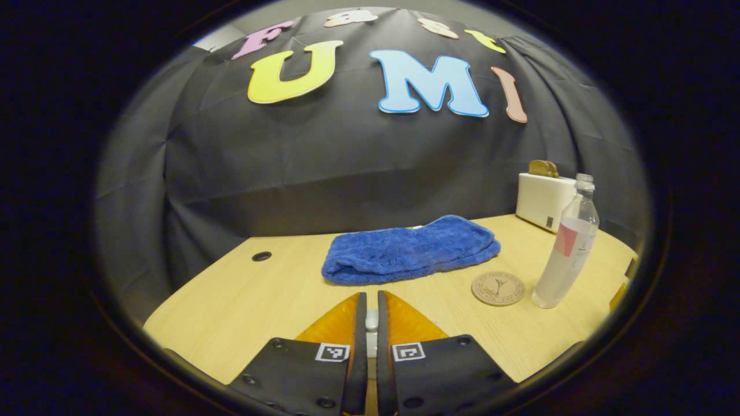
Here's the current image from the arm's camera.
Q1. Determine whether pixel x=236, y=173 is positioned at a distance of less than 40 inches from the camera.
A. No
B. Yes
A1. B.

Q2. So how far away from us is pixel x=227, y=173 in this picture?
A. 18.1 inches
B. 9.2 inches
A2. A.

Q3. What's the camera depth reading for pixel x=325, y=212?
A. 46.2 inches
B. 21.5 inches
A3. B.

Q4. How far is pixel x=315, y=207 from where the picture was taken?
A. 15.0 inches
B. 30.1 inches
C. 21.2 inches
D. 10.6 inches
A4. C.

Q5. Is pixel x=506, y=255 further back in the scene than pixel x=366, y=218?
A. Yes
B. No
A5. B.

Q6. For this image, determine the depth of pixel x=359, y=274.
A. 21.4 inches
B. 12.2 inches
A6. B.

